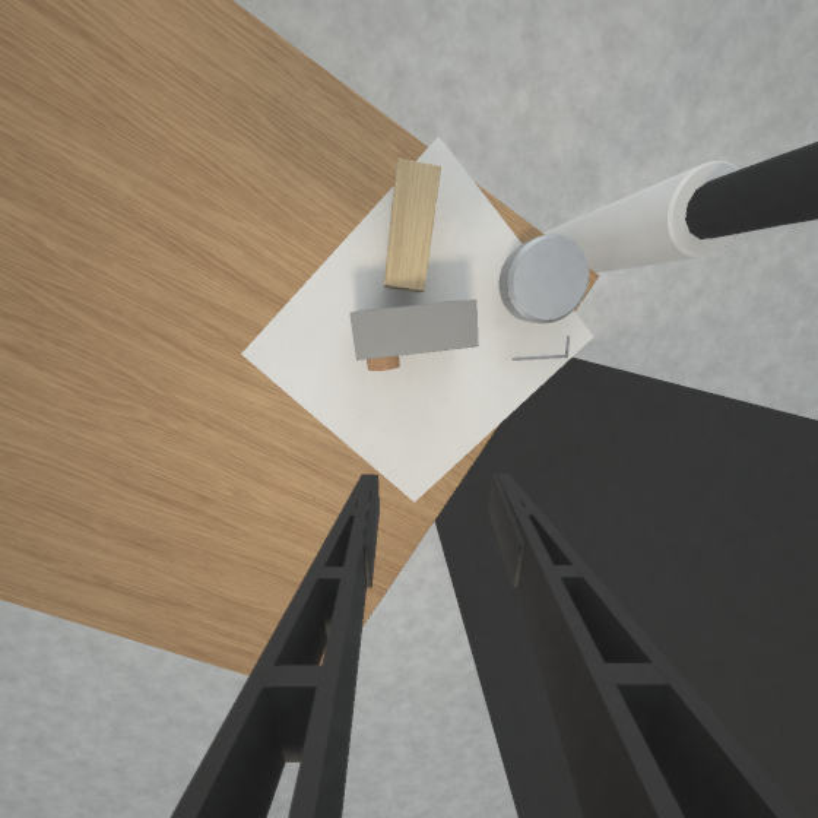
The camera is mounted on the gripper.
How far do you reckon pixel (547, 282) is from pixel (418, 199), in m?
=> 0.15
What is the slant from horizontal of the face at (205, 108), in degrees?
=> 0
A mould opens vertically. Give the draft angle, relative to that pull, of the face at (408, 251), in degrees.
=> 90
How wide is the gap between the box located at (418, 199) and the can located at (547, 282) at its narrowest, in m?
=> 0.08
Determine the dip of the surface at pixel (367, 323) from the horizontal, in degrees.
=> 0
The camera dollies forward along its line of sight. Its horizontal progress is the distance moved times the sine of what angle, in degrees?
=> 17
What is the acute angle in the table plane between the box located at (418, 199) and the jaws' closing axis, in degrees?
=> 82
